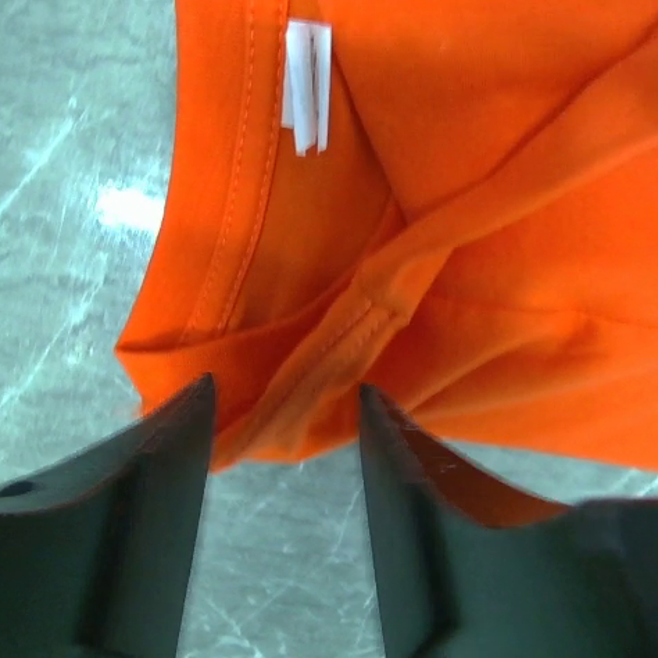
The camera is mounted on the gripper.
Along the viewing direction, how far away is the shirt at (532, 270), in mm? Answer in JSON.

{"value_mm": 144}

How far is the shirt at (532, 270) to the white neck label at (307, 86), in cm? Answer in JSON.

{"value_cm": 7.5}

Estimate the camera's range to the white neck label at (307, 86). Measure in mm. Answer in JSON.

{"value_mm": 136}

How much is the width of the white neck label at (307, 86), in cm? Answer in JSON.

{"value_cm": 1.1}

